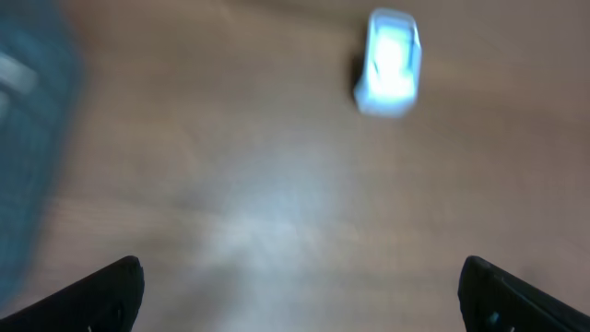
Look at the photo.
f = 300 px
left/right shift for the white barcode scanner @ (385, 88) ... Right by 15cm.
camera depth of the white barcode scanner @ (385, 88) ... 48cm.
